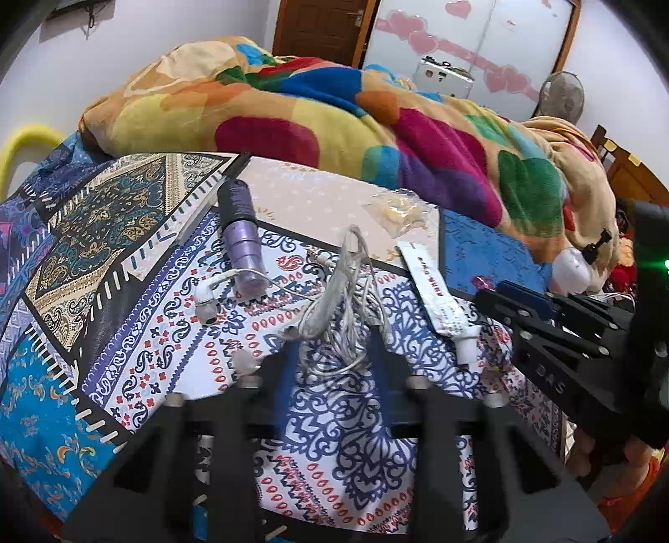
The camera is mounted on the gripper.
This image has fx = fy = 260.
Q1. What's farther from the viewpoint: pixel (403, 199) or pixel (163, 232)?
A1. pixel (403, 199)

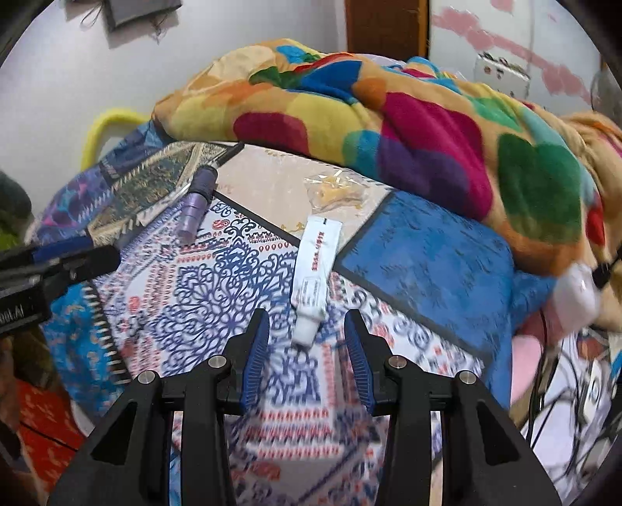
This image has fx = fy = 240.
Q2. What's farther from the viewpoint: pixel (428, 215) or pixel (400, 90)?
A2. pixel (400, 90)

